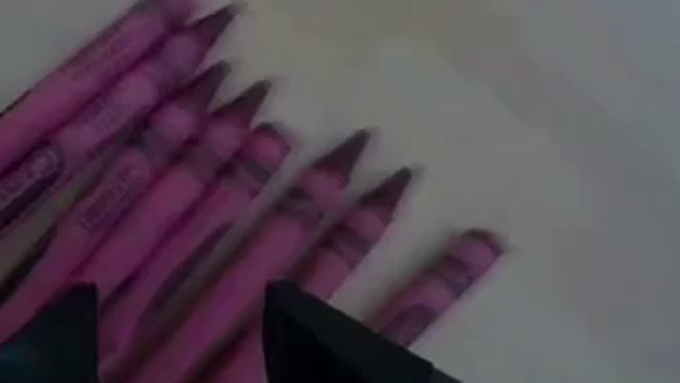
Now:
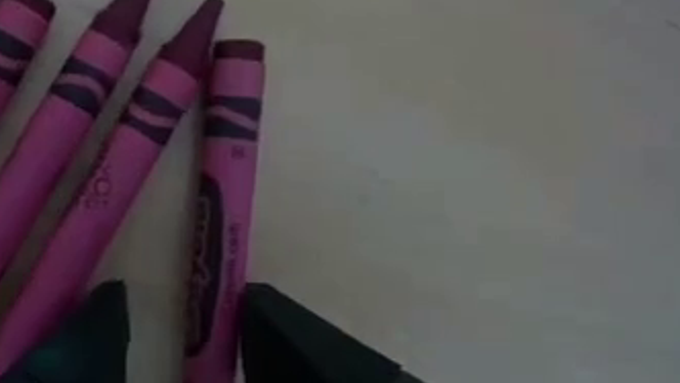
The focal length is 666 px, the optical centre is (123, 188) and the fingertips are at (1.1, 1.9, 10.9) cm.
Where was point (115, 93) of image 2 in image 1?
[321, 222]
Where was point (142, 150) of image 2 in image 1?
[338, 272]
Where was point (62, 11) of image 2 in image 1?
[295, 151]
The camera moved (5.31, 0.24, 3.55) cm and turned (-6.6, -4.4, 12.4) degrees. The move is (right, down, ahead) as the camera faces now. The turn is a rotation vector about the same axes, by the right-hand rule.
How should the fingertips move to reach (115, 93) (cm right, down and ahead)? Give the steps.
Same point in image 1: (321, 222)
Lens distortion: small
Without the rotation = (321, 222) rotated by (6.6, 4.4, -12.4) degrees = (373, 95)
Disparity in x = 373 − 115 = 258 px
Pixels from centre = 373 − 123 = 250 px
Depth = (focal length × move right − pixels from centre × move ahead) ÷ disparity = (666 × 5.31 − 250 × 3.55) ÷ 258 = (3536.46 − 887.5) ÷ 258 = 2648.96 ÷ 258 = 10.3 cm
Right of the camera = (x − centre x) × depth ÷ focal length = (115 − 123) × 10.3 ÷ 666 = -0.1 cm
Down from the camera = (y − centre y) × depth ÷ focal length = (93 − 188) × 10.3 ÷ 666 = -1.5 cm
From the fingertips = (right, down, depth) − fingertips = (-0.1, -1.5, 10.3) − (1.1, 1.9, 10.9) = (-1.2, -3.4, -0.6) cm
Would closing now pinch that exact spot? no
